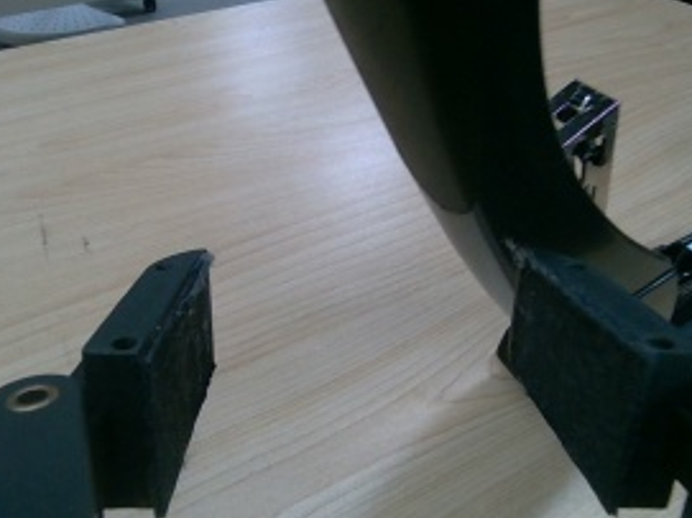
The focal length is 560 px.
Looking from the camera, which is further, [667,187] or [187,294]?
[667,187]

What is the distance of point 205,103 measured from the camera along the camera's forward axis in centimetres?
41.3

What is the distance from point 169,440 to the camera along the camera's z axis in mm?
77

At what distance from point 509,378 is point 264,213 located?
0.530ft

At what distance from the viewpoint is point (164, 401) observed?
74 mm

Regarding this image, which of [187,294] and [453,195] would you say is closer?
[187,294]

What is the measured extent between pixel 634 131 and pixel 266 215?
27.2 cm

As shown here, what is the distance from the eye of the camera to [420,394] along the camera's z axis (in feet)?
0.79

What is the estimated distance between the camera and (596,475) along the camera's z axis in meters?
0.08

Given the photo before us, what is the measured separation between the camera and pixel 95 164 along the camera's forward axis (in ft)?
1.15

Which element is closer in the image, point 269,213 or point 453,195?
point 453,195

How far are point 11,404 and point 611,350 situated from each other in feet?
0.25

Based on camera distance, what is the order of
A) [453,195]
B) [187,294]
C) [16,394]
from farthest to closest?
1. [453,195]
2. [187,294]
3. [16,394]

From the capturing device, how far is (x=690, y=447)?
0.231 ft

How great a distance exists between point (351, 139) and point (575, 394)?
1.042 feet

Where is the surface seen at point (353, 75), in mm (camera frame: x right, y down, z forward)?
(5, -150, 454)

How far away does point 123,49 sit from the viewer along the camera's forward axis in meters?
0.48

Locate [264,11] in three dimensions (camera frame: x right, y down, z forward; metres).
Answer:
(-0.082, -0.248, 0.547)

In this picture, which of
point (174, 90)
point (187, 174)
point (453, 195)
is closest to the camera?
point (453, 195)

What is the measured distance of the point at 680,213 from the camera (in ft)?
1.11

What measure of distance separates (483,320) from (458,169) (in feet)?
0.57

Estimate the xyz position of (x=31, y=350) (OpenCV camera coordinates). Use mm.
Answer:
(-144, 42, 244)

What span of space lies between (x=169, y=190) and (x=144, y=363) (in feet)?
0.93
